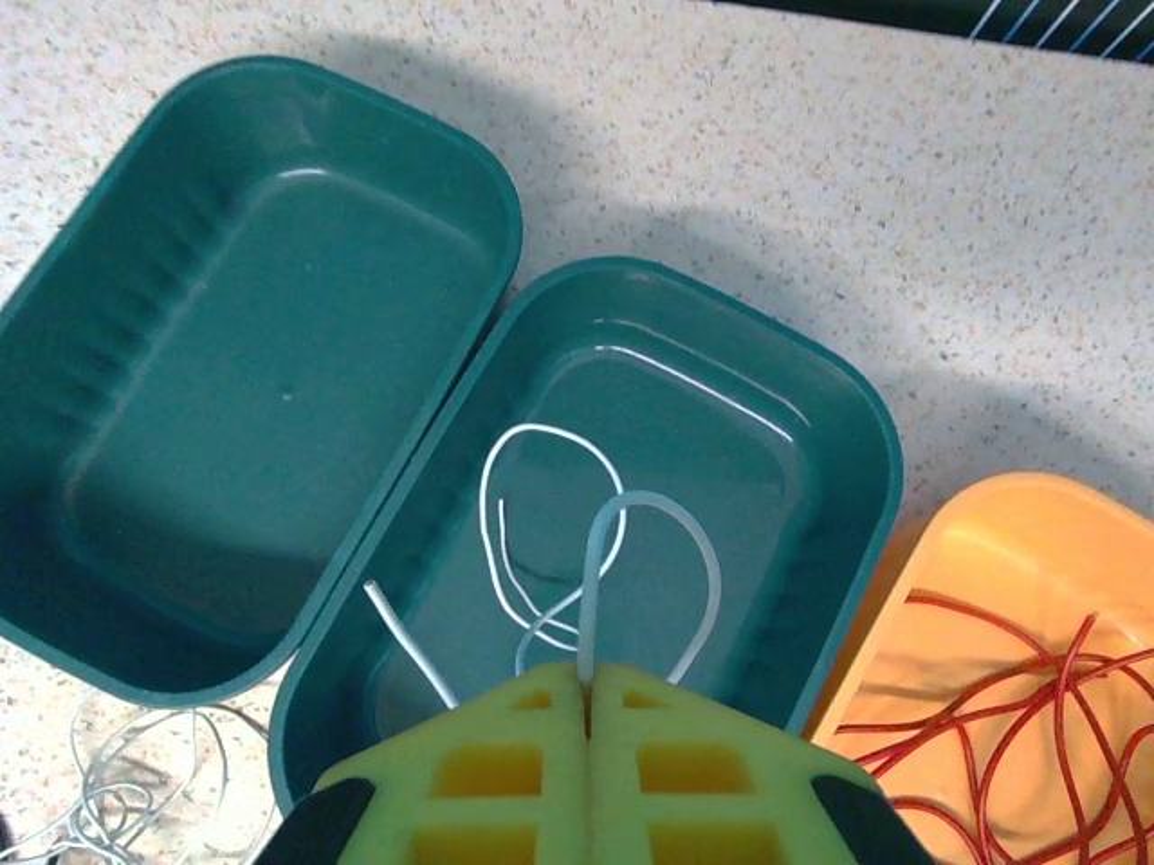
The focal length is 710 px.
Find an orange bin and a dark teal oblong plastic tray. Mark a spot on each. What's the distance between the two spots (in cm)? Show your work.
Orange bin: pixel (1039, 550), depth ≈ 30.0 cm
Dark teal oblong plastic tray: pixel (238, 341), depth ≈ 32.9 cm
Offset in the image plane ≈ 36.9 cm
Depth offset = 32.9 - 30.0 = 2.9 cm
Distance = sqrt(offset in the image plane^2 + depth offset^2) = sqrt(36.9^2 + 2.9^2) = 37.0 cm
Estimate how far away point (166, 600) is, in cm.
30.4
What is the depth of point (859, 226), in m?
0.35
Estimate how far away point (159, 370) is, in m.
0.33
